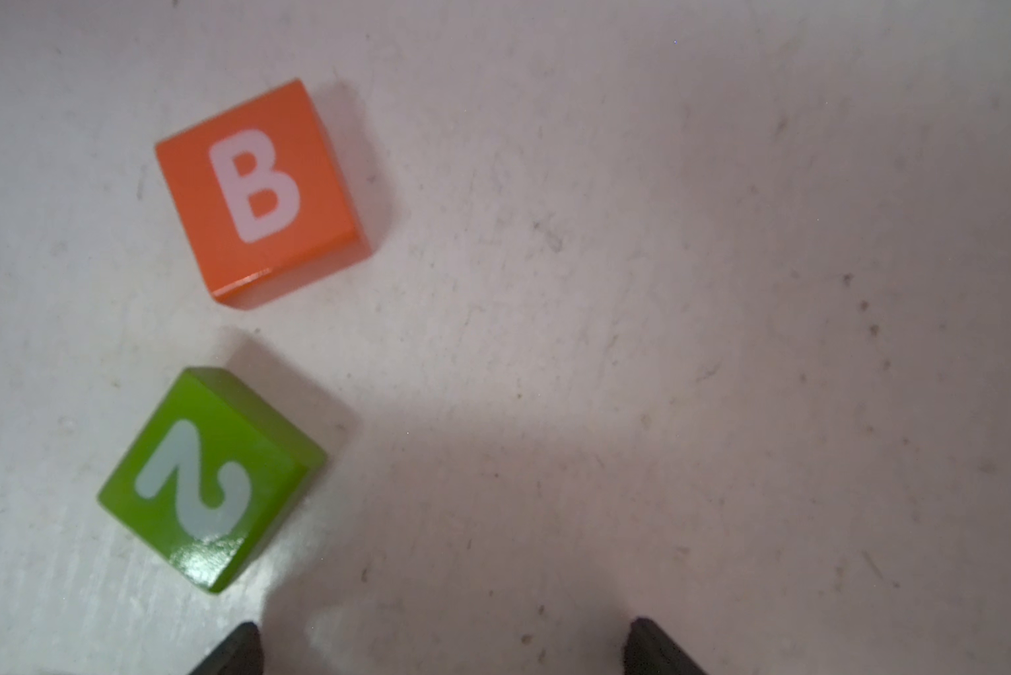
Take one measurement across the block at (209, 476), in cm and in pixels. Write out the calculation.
True span ≈ 3.0 cm
Opposite edges: (146, 424), (271, 527)
Apparent span = √((271 - 146)² + (527 - 424)²) = 162 px
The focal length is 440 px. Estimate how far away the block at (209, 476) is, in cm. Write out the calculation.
Depth = focal length × true span / apparent span = 440 × 3.0 / 162 = 8.1 cm
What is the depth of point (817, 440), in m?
0.10
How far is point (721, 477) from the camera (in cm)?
10.0
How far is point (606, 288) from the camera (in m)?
0.10
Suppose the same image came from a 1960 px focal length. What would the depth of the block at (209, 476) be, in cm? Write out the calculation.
Depth = focal length × true span / apparent span = 1960 × 3.0 / 162 = 36.3 cm
